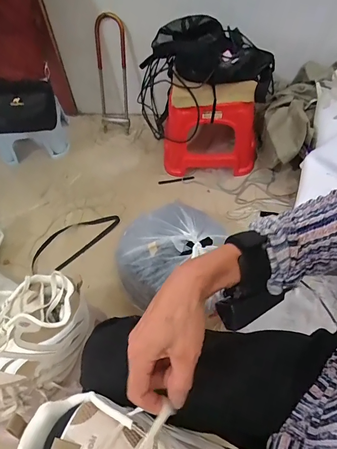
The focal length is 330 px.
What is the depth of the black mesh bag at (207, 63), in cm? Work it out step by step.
Edges: (154, 38), (273, 71)
Actual size ≈ 36.0 cm
Size in the image = √((273 − 154)² + (71 − 38)²) = 123 px
Depth = focal length × actual size ÷ size in the image = 330 × 36.0 ÷ 123 = 96.6 cm
